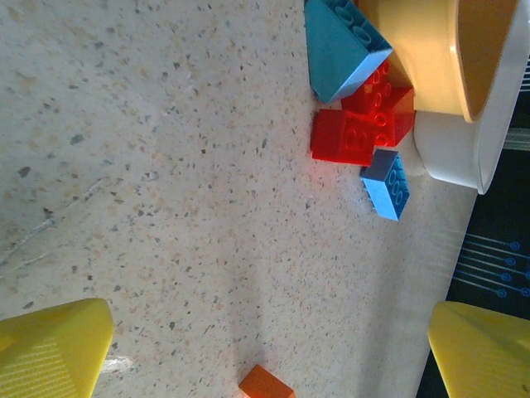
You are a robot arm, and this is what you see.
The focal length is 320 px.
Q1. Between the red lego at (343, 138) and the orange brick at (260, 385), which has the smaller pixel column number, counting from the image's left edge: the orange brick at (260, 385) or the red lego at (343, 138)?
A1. The orange brick.

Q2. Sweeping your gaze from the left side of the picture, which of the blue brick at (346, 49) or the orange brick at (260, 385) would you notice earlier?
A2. The orange brick.

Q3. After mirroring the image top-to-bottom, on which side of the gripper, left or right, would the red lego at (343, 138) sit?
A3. Right.

